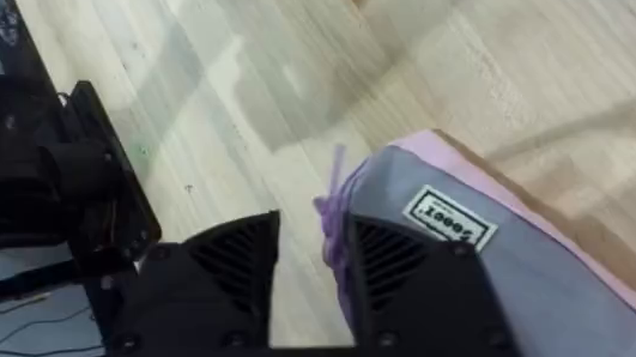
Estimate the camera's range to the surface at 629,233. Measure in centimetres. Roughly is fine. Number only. 22
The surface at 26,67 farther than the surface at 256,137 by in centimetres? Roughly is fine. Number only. 177
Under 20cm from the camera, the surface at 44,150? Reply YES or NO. NO
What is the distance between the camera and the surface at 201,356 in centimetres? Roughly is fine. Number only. 10
